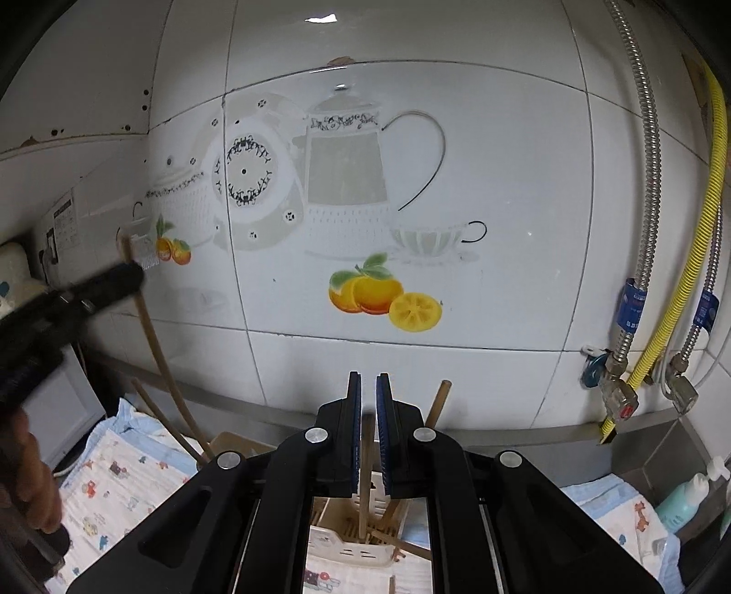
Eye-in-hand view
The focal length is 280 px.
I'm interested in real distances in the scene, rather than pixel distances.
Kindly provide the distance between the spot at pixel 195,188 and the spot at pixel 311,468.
28.3 centimetres.
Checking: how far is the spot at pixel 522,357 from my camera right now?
24.2 centimetres.
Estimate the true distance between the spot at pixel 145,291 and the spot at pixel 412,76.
40.3 centimetres.
